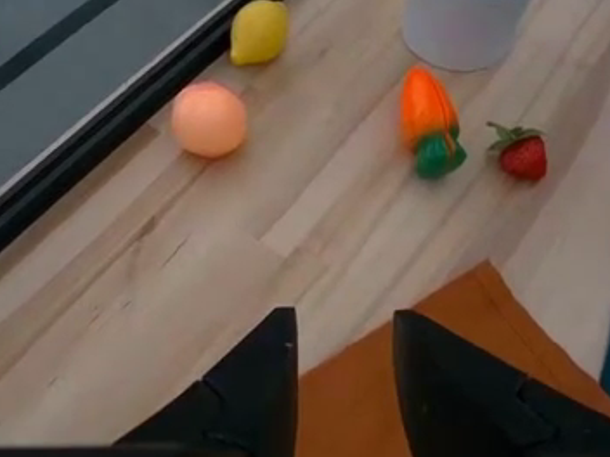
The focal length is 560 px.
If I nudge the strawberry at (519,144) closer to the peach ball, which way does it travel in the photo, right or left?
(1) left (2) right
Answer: (1) left
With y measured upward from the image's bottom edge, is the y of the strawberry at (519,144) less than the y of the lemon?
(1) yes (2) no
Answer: (1) yes
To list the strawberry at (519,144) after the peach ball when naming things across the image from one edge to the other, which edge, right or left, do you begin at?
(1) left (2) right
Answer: (1) left
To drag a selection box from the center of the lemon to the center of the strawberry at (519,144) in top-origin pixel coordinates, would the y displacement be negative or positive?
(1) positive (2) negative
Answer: (1) positive
